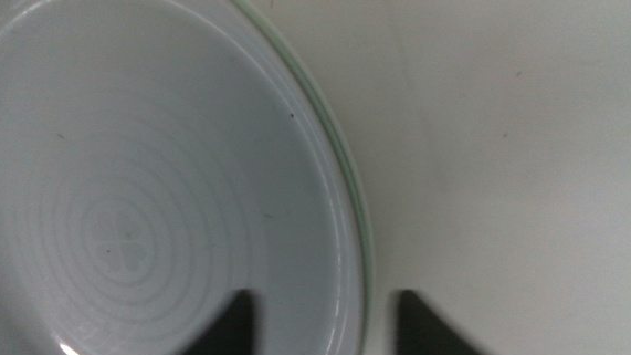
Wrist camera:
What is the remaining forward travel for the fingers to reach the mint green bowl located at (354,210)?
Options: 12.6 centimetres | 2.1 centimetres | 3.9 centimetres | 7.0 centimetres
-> 3.9 centimetres
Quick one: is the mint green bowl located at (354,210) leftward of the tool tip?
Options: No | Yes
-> No
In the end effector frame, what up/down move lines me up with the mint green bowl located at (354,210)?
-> 1.7 centimetres up
